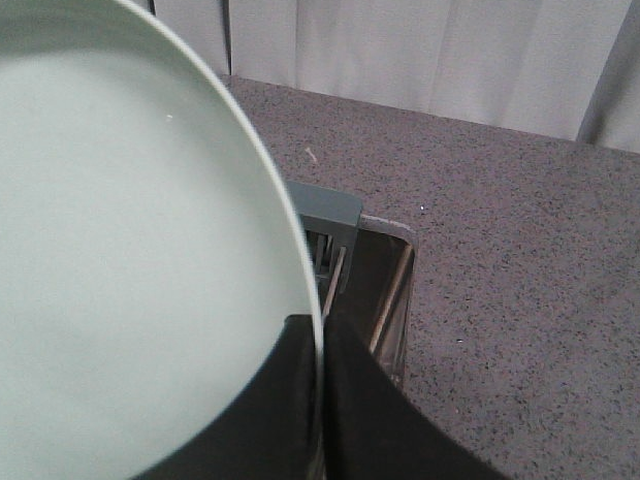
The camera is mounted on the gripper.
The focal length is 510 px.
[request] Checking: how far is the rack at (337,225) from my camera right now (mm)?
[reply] About 402 millimeters.
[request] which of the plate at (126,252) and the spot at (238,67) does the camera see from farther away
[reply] The more distant is the spot at (238,67).
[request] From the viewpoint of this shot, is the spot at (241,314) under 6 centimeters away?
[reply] No
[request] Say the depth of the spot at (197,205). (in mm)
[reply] It's about 141 millimeters away.
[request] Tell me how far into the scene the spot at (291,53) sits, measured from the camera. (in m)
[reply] 0.520 meters from the camera.
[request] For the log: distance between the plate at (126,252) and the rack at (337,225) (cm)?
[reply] Close to 26.2 centimeters.
